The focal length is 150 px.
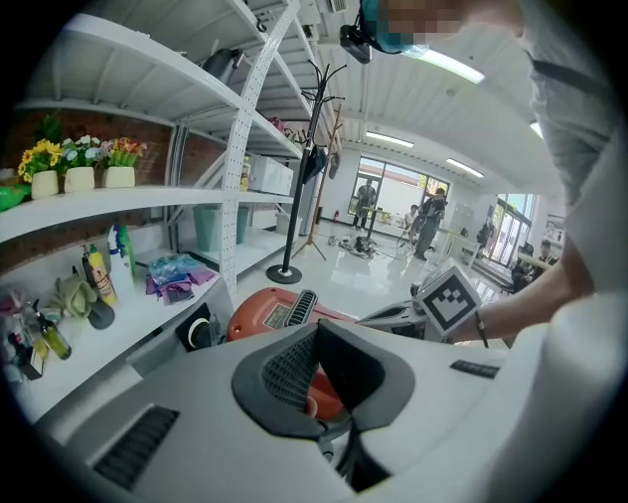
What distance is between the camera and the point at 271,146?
1.10 meters

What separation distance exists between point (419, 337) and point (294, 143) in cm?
144.7

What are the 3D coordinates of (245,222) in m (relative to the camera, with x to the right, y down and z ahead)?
(-0.538, -0.232, 1.117)

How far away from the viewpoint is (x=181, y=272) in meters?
0.54

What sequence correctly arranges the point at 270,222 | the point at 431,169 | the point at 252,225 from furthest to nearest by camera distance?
the point at 431,169 → the point at 270,222 → the point at 252,225

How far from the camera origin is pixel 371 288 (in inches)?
50.73

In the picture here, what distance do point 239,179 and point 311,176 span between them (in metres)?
0.51

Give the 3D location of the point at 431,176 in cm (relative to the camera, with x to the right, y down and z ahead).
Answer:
(387.8, -249.3, 387.8)

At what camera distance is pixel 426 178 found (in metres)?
3.92

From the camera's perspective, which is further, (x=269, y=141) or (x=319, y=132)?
(x=319, y=132)

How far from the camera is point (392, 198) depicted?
4348 mm

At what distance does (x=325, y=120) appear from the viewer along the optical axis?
2699 mm

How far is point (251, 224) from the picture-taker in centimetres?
174.4

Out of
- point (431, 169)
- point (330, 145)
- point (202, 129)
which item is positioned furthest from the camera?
point (431, 169)

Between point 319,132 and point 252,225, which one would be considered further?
point 319,132

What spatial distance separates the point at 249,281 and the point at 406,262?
7.936ft

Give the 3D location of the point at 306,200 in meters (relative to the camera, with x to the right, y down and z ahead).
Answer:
(-0.116, -0.793, 2.246)

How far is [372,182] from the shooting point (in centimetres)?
433.0

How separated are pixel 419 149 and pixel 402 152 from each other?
678 millimetres

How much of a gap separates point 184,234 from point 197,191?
74.2 centimetres

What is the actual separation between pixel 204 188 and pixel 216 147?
2.155 ft

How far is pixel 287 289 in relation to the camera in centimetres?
104.0

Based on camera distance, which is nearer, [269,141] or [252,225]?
[269,141]
